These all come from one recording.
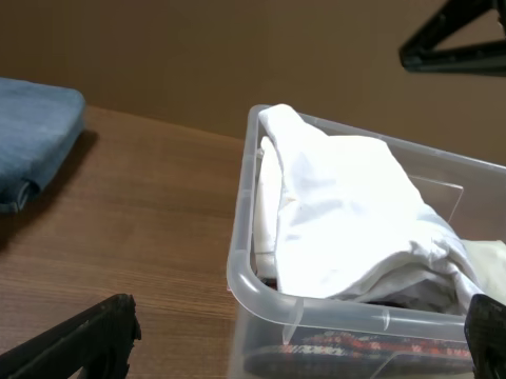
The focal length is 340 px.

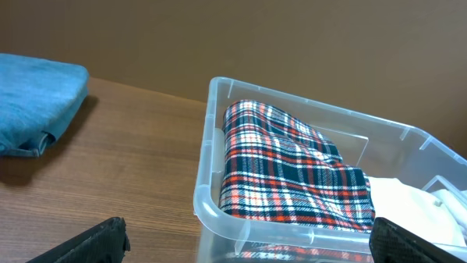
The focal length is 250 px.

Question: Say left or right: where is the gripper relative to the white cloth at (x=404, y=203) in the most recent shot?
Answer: Left

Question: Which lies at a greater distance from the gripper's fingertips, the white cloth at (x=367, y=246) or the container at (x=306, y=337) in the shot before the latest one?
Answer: The white cloth

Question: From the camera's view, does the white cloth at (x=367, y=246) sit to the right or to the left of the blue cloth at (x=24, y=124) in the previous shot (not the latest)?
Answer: Right

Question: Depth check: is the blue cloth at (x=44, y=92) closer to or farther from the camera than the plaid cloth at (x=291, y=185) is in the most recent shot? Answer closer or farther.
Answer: Farther

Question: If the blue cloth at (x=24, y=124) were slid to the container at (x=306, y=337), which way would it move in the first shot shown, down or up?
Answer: Down

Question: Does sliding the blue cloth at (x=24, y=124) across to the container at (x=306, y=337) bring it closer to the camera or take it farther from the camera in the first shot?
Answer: Closer

